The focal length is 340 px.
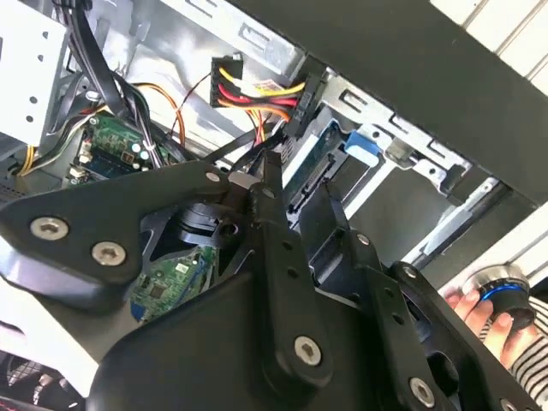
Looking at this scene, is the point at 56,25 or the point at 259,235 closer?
the point at 259,235

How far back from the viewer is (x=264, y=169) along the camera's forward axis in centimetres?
13.9

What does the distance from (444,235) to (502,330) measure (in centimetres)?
27.3

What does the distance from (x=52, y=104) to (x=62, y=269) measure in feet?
0.427

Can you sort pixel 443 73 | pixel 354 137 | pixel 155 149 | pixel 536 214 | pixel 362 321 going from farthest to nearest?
1. pixel 536 214
2. pixel 155 149
3. pixel 354 137
4. pixel 443 73
5. pixel 362 321

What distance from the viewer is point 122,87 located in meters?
0.216

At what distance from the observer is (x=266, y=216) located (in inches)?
4.06

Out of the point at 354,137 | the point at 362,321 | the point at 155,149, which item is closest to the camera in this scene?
the point at 362,321

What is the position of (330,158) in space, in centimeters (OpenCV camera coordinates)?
(3.0, -2.3, 17.3)

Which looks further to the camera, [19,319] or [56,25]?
[56,25]

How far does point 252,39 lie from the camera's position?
0.420 ft

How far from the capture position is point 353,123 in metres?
0.159

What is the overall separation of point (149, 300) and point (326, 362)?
16.22 inches

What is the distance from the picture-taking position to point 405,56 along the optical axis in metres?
0.126

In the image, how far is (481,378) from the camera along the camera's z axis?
80 millimetres

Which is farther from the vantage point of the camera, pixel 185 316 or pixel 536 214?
pixel 536 214

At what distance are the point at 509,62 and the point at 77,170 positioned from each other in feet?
1.299

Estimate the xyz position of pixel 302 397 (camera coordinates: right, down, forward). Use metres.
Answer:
(0.005, 0.034, 0.059)

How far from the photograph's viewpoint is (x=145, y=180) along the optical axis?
92mm

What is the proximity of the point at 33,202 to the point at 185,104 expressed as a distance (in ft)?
0.859

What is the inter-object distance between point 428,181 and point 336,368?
18.6cm

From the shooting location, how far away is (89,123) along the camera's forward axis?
0.306 metres

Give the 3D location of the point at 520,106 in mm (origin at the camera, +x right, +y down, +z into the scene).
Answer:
(99, -39, 134)
